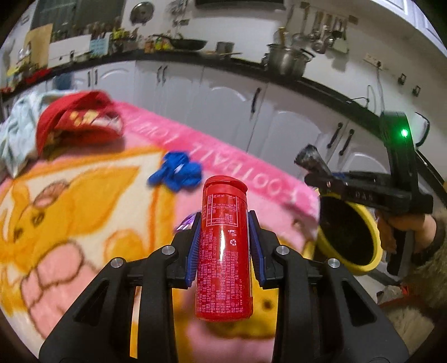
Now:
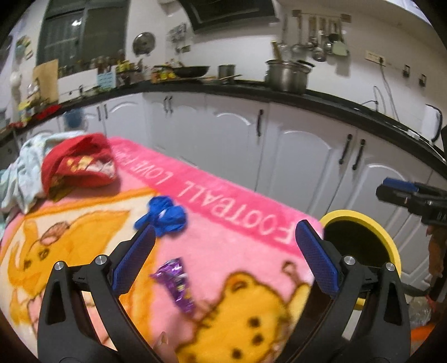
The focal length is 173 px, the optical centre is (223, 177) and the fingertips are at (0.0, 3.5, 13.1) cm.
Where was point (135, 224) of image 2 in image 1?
[149, 179]
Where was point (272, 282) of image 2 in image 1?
[285, 235]
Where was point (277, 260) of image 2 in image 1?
[287, 217]
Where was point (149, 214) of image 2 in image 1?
[166, 168]
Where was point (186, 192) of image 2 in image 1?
[196, 152]
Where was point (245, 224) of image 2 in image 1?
[255, 185]
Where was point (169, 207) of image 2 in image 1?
[186, 162]
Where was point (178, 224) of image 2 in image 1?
[196, 179]
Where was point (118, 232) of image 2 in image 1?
[128, 188]
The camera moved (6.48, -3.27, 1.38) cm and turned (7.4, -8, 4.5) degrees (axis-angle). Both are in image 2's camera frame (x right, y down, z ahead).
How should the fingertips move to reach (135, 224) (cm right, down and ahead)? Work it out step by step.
In image 1: (149, 179)
Lens distortion: too large to triangulate
Depth: about 24.1 cm
Right of the camera: about -13.9 cm
Down from the camera: about 7.5 cm
Offset = (right, down, depth) - fingertips = (-13.9, 7.5, 24.1) - (0.0, 3.5, 13.1) = (-13.9, 4.0, 11.0) cm
Would the fingertips close on that exact spot? no
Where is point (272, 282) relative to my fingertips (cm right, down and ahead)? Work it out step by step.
In image 1: (285, 235)
Lens distortion: significant, but it mostly cancels in the depth
Without the rotation = (285, 235) rotated by (-7.4, 8, -4.5) degrees = (324, 259)
Parallax in x = 324 - 272 = 52 px
Pixels from centre = 324 - 223 = 101 px
Depth = (focal length * move right - pixels from centre * move ahead) / parallax = (173 * 6.48 - 101 * 1.38) / 52 = (1121.04 - 139.38) / 52 = 981.66 / 52 = 18.9 cm
Right of the camera: about 6.4 cm
Down from the camera: about 13.8 cm
Offset = (right, down, depth) - fingertips = (6.4, 13.8, 18.9) - (0.0, 3.5, 13.1) = (6.4, 10.3, 5.8) cm
Would the fingertips close on that exact spot? no
